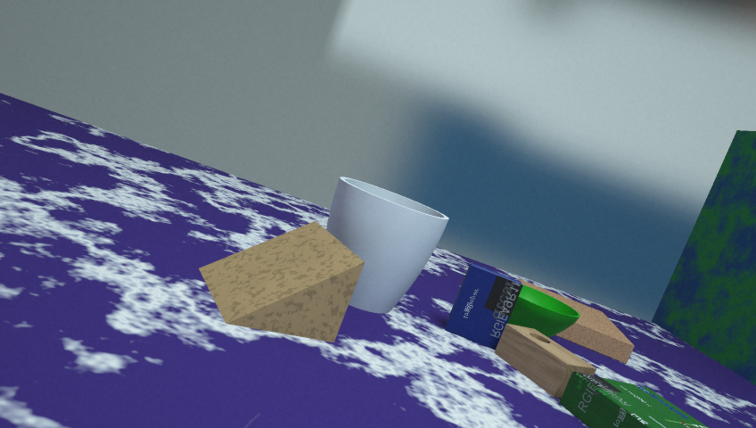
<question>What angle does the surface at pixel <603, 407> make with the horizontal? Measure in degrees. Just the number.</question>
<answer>90</answer>
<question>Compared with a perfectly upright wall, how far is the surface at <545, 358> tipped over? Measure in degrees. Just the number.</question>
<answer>0</answer>
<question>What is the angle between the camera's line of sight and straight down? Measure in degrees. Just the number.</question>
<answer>83</answer>
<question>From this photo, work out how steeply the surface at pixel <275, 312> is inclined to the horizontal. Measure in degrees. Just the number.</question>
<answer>90</answer>
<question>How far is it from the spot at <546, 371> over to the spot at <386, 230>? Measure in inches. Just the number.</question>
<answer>6.3</answer>
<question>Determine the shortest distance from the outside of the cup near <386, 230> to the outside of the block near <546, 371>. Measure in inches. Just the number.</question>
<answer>3.2</answer>
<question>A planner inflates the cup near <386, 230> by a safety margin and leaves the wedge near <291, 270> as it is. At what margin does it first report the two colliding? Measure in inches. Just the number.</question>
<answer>0.9</answer>
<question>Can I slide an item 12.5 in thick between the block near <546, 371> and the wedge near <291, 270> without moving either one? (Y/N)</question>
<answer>N.</answer>
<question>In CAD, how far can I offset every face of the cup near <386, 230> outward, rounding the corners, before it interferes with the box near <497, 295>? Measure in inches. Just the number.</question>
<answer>1.3</answer>
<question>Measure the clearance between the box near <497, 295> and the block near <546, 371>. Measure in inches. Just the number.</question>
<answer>0.2</answer>
